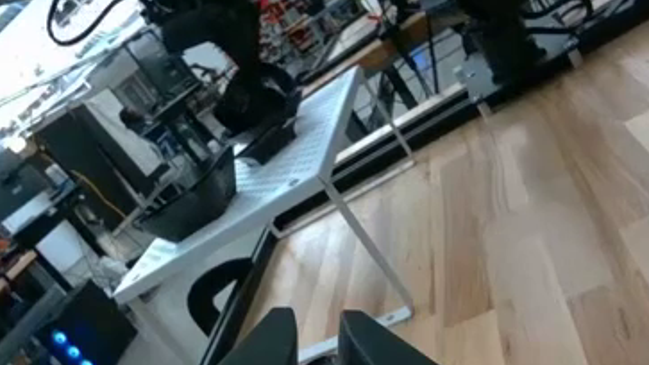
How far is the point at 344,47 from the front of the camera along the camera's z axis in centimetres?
209.5

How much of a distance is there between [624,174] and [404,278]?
0.19 metres

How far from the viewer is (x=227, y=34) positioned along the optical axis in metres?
0.59

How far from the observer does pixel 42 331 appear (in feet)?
10.50

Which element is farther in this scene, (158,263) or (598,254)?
(158,263)

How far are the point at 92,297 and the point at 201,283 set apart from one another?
9.806ft

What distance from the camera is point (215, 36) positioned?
1.935ft

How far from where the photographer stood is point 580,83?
25.07 inches

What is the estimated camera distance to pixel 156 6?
2.012 feet

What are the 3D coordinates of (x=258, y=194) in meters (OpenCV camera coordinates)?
(-0.054, 0.010, 0.465)

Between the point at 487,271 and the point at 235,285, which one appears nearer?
the point at 487,271

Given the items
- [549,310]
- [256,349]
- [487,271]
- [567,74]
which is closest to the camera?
[256,349]

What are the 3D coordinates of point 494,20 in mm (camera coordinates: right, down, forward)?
(189, -180, 692)

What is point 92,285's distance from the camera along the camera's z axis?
340.4cm

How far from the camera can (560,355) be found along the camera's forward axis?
0.34 m

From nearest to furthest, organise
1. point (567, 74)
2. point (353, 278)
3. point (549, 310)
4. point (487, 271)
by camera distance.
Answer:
point (549, 310) → point (487, 271) → point (353, 278) → point (567, 74)

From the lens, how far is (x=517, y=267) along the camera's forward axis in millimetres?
430

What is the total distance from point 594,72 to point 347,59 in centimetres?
128.9

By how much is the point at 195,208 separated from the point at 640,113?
1.240ft

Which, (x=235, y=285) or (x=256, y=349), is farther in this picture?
(x=235, y=285)

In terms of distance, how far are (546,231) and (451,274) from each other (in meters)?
0.08

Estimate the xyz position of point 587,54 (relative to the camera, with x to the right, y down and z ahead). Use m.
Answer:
(0.291, -0.140, 0.690)

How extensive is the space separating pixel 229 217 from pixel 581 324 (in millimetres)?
260
